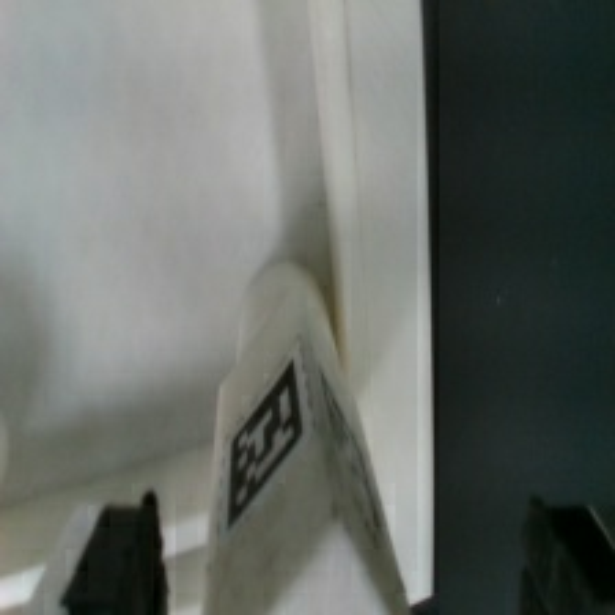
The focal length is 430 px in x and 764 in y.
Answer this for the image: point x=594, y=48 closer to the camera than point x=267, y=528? No.
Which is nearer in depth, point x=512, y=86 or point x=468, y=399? Point x=512, y=86.
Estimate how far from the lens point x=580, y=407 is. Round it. 0.19 meters.
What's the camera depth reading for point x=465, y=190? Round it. 0.16 meters.
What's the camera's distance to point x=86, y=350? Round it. 0.15 meters.
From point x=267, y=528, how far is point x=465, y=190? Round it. 0.11 meters.
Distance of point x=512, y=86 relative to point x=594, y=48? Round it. 0.03 meters.
